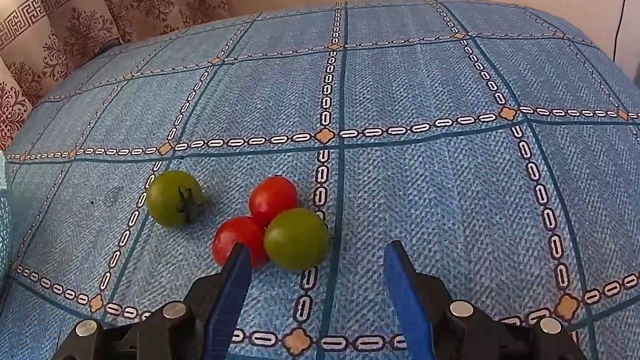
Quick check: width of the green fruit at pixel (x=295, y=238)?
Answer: 2.8 centimeters
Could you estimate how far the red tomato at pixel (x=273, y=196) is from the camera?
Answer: 15.3 centimeters
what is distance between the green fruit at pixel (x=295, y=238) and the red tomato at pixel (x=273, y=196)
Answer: 2.8 centimeters
